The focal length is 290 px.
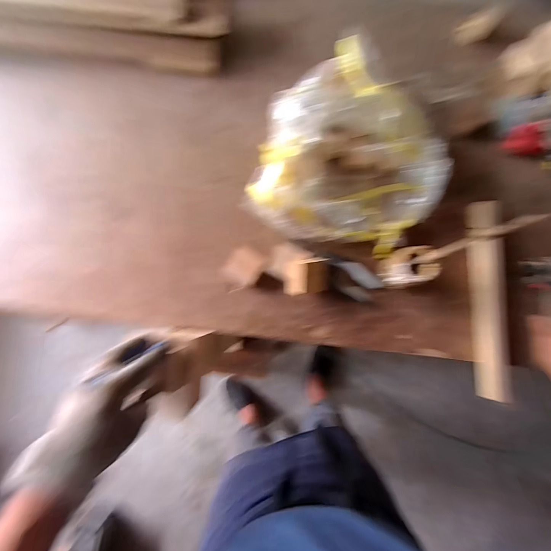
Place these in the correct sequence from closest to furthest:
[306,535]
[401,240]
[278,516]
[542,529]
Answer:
[306,535] < [278,516] < [401,240] < [542,529]

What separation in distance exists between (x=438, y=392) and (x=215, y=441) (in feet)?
3.148

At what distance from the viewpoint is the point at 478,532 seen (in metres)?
1.166

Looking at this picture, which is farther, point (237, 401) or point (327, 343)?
point (237, 401)

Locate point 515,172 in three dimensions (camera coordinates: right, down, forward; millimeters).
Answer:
(530, -228, 629)

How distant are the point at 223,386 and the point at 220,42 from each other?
116.3 cm

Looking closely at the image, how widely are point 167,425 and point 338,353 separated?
760 mm

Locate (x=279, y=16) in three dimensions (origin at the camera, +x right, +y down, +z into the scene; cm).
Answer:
(1.0, -56.5, 62.1)

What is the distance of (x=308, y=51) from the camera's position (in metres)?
0.654

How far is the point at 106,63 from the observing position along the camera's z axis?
570 mm

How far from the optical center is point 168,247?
0.602 metres

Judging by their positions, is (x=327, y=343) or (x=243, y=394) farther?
(x=243, y=394)

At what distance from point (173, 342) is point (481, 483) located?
147.1cm

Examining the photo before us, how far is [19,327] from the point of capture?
133.7cm

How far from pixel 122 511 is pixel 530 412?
165.0 centimetres

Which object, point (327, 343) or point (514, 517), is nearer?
point (327, 343)

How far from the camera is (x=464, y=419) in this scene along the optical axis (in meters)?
1.194

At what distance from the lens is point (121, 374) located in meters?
0.326

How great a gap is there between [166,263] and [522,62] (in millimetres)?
902

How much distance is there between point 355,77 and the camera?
0.531m

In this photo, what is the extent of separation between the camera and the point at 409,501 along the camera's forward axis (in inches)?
48.27

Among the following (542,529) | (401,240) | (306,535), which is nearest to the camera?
(306,535)

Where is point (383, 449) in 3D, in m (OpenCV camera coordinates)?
(0.446, 0.718, 1.177)
